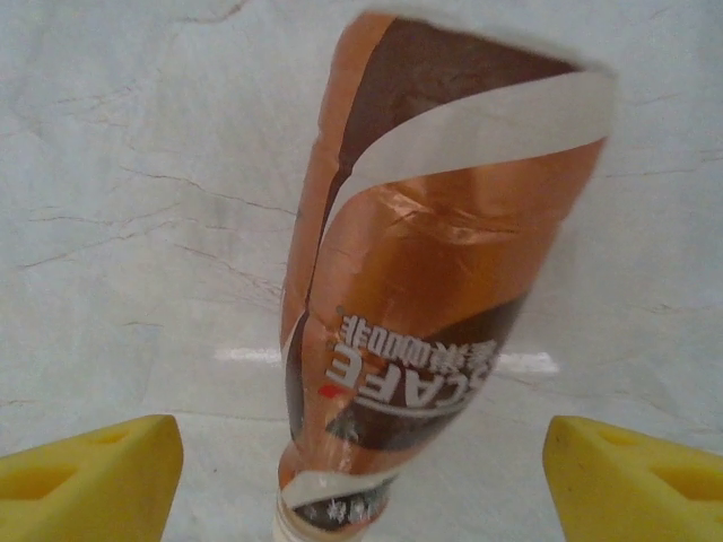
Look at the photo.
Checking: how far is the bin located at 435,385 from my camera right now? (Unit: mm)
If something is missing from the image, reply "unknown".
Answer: unknown
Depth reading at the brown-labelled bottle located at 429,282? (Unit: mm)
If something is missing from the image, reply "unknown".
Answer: 82 millimetres
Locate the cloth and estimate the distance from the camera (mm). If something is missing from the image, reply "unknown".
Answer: unknown
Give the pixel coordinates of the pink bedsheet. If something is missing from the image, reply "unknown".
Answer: unknown
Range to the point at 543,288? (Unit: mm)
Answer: 135 millimetres
